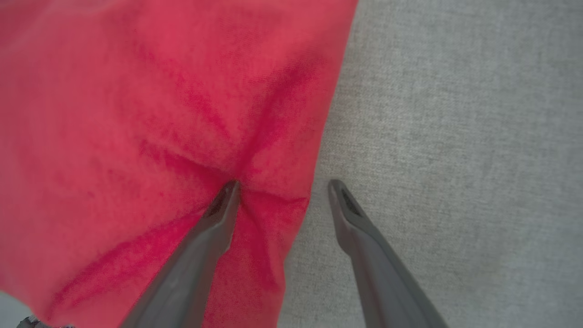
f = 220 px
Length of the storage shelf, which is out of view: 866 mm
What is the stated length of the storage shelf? 866 mm
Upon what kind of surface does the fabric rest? On a grey, textured surface
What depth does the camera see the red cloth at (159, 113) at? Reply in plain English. Looks like 10.9 centimeters.
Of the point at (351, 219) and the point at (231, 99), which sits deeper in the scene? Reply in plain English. That's the point at (231, 99).
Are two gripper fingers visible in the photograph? Yes, two are visible.
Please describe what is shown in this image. The image shows a piece of red fabric lying on a grey woven-looking surface, with the two dark tips of a gripper positioned at its edge.
